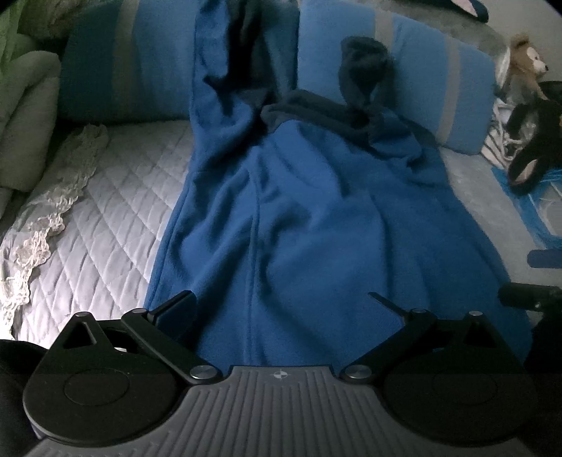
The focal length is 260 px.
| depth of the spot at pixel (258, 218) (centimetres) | 29.6 |
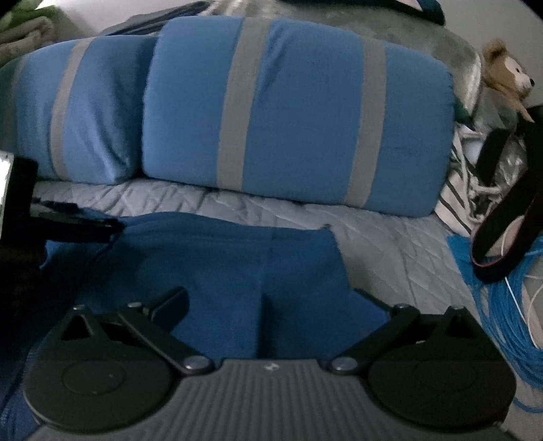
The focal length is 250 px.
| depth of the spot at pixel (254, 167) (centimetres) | 39.0 |
